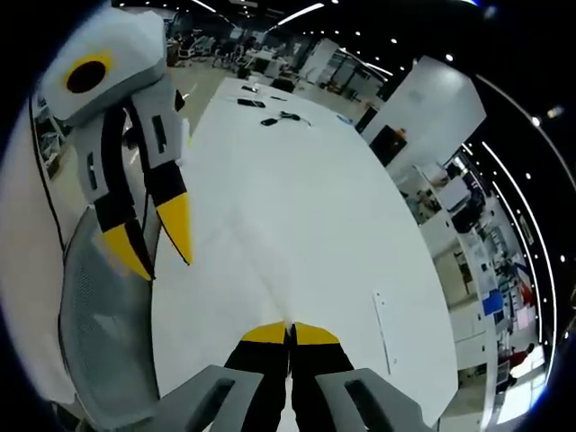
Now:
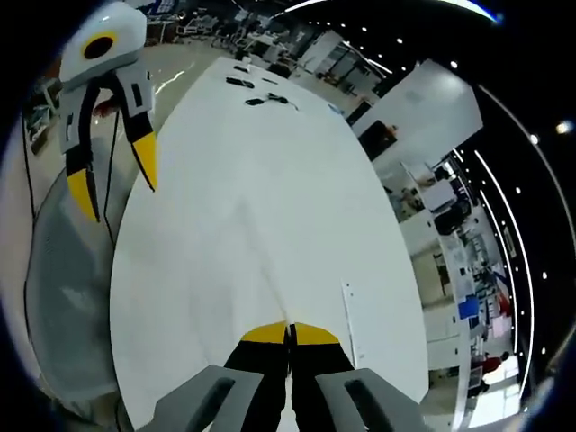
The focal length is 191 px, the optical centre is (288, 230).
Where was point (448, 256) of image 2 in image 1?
[469, 254]
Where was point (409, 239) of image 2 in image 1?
[430, 242]
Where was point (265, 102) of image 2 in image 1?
[278, 121]
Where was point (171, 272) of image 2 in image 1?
[213, 297]
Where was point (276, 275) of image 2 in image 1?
[313, 292]
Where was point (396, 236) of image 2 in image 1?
[417, 240]
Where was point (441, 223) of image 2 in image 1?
[459, 222]
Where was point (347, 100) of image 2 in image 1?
[352, 107]
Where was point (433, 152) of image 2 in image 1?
[442, 150]
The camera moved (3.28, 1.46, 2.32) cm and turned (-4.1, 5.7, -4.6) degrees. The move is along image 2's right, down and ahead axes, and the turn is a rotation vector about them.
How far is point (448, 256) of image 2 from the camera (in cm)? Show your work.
In image 1: (469, 254)
Lens distortion: too large to triangulate
Depth by eye ≈ 164.1 cm
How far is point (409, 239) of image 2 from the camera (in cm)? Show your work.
In image 1: (430, 242)
Lens distortion: too large to triangulate
Depth by eye ≈ 205.8 cm
